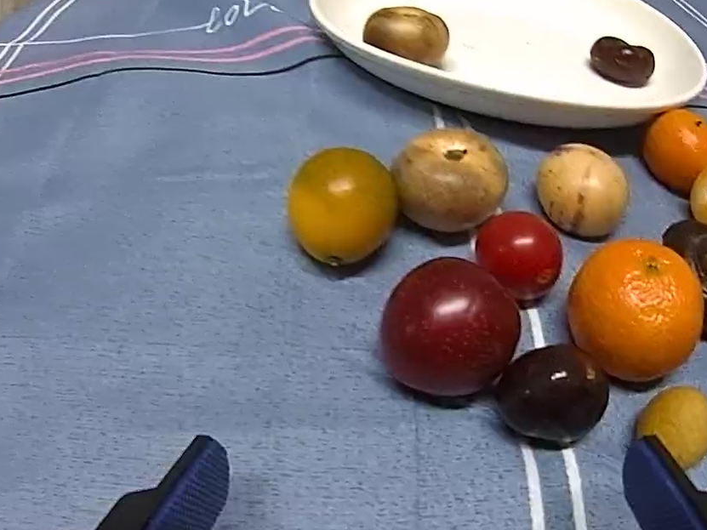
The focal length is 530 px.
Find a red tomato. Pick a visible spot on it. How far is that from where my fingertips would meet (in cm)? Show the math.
Where the fingertips would meet: pixel (422, 431), depth ≈ 13.1 cm
Red tomato: pixel (515, 243), depth ≈ 16.6 cm
Ahead = object depth − fingertip depth = 16.6 − 13.1 = 3.5 cm
Right of the fingertips ≈ 3.0 cm
Down from the fingertips ≈ -5.1 cm
Total distance = √(ahead² + right² + down²) = √(3.5² + 3.0² + (-5.1)²) = 6.9 cm
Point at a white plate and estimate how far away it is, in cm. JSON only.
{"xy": [525, 20], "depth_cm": 33.6}
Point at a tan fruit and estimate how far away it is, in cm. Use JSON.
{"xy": [582, 185], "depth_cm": 19.2}
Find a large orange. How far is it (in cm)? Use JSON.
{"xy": [634, 309], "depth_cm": 14.3}
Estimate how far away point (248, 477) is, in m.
0.13
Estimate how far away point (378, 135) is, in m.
0.23
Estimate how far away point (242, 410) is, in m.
0.14
